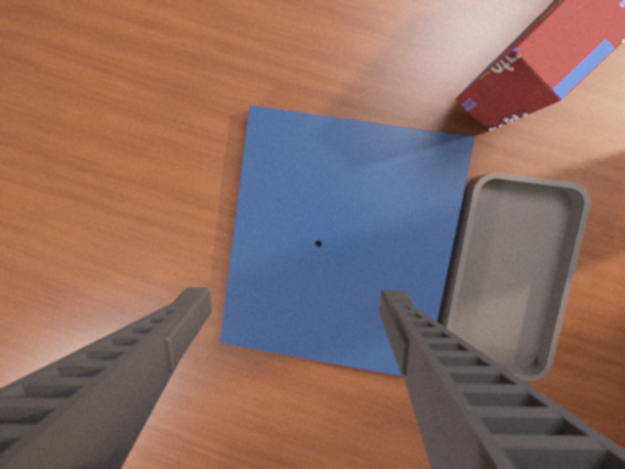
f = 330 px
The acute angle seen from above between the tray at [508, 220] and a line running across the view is 82 deg.
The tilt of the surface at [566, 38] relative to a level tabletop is 0 deg.
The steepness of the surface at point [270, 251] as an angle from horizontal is 0 deg.
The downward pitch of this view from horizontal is 82 deg.
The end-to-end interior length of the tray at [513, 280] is 14 centimeters.
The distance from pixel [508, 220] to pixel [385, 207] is 10 centimeters.
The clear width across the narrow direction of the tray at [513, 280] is 7 centimeters.
